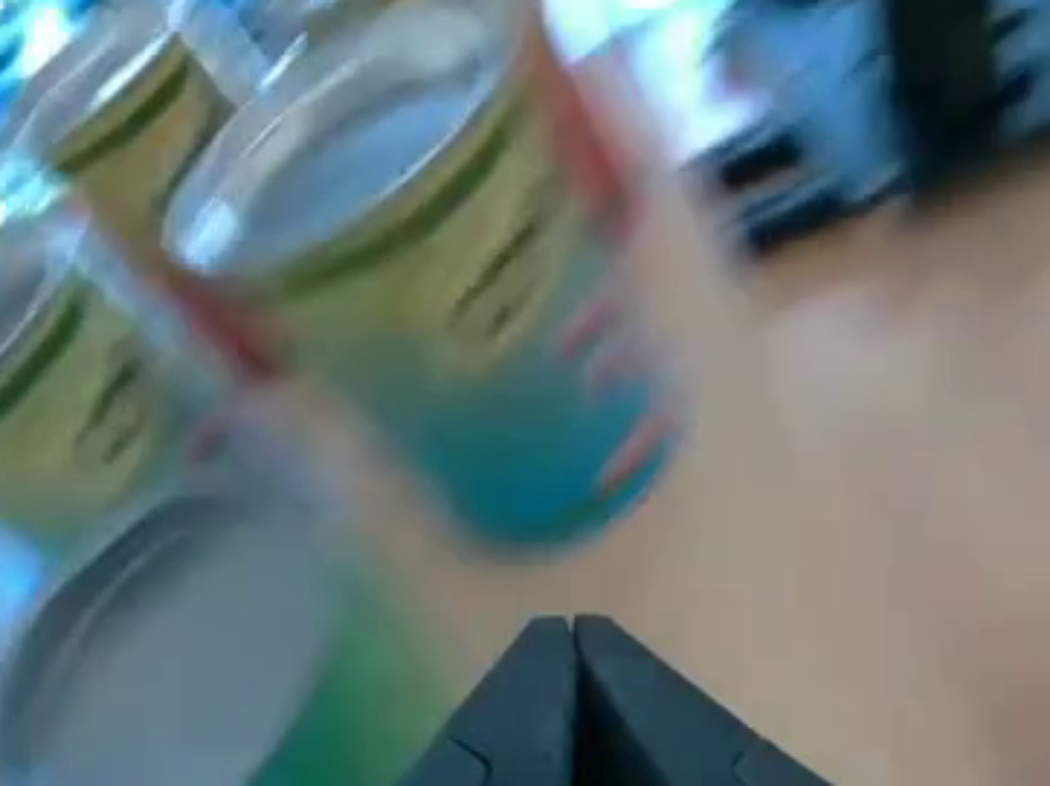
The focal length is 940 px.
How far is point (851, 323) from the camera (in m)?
0.401
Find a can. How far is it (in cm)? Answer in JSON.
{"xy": [375, 207], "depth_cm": 15.2}
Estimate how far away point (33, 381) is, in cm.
18.7
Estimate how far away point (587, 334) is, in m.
0.183
